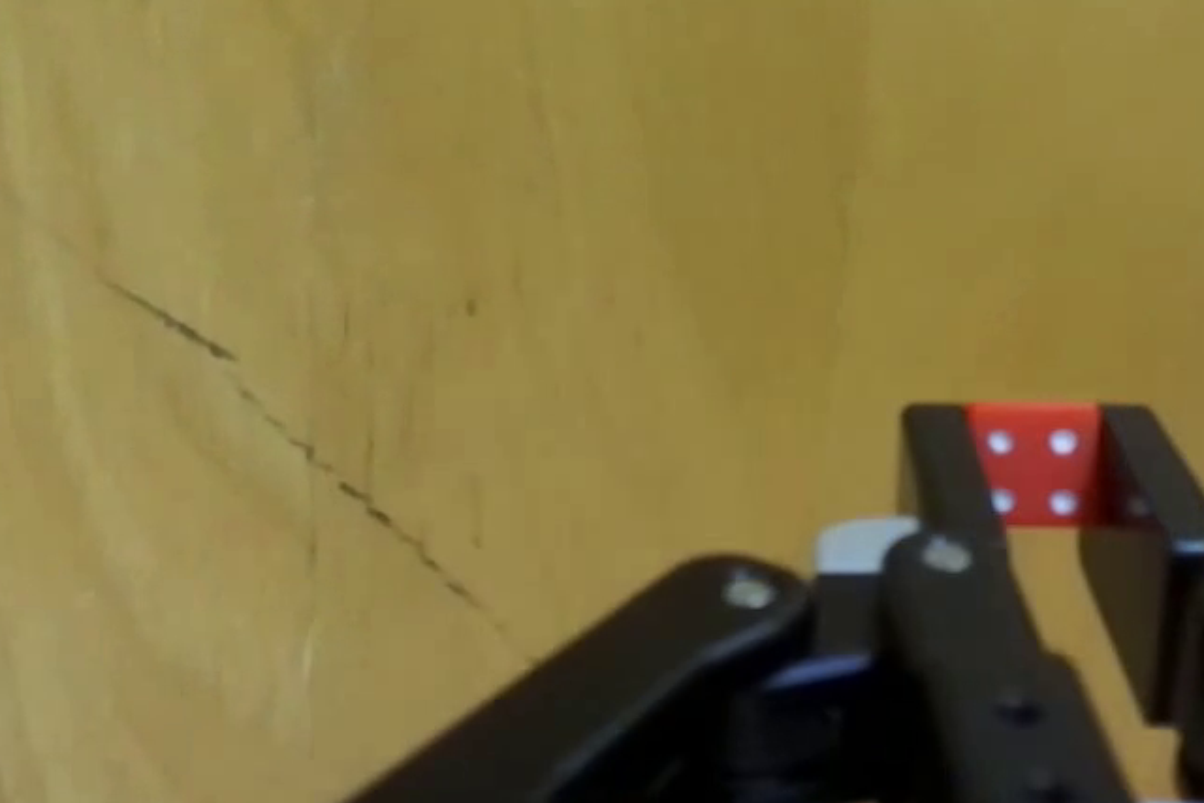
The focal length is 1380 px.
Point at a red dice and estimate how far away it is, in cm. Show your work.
Location: (1037, 469)
Opposite edges: (1034, 403), (1046, 527)
Span in the image = √((1046 − 1034)² + (527 − 403)²) = 125 px
True span ≈ 1.5 cm
Depth = focal length × true span ÷ span in the image = 1380 × 1.5 ÷ 125 = 16.6 cm
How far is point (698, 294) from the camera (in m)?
0.20
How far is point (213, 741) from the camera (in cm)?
22.7
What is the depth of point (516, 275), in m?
0.20
